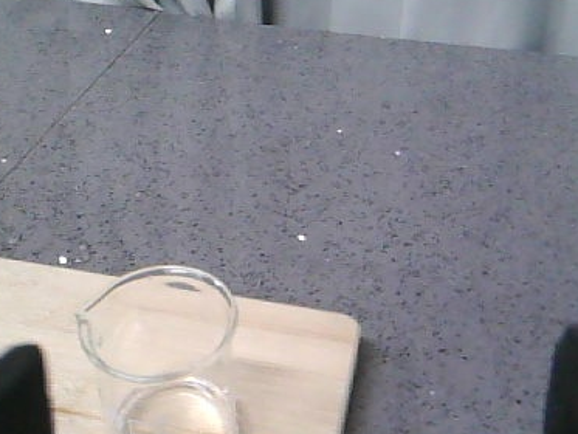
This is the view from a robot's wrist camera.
larger camera distance the spot at (55, 281) or the spot at (574, 417): The spot at (55, 281).
larger camera distance the spot at (270, 137) or the spot at (25, 337): The spot at (270, 137).
the spot at (270, 200) distance to camera: 42.3 cm.
sensor-to-spot at (326, 137) distance: 47.5 cm.
camera-to-spot at (327, 141) distance: 47.2 cm.
Distance (the spot at (574, 417), the spot at (327, 141)): 37.0 cm.
